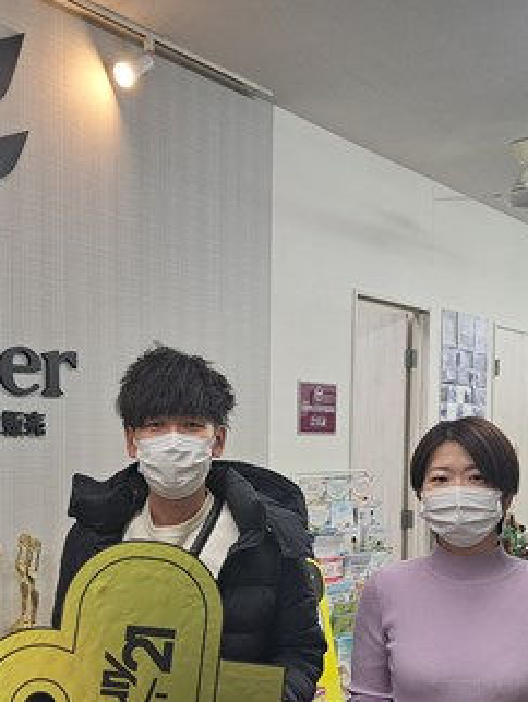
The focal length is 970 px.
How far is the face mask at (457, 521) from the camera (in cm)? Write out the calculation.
Endpoints: (422, 514), (504, 514)
True span: about 14.0 cm
Span in the image = 504 - 422 = 82 px
Depth = focal length * true span / span in the image = 970 * 14.0 / 82 = 165.6 cm
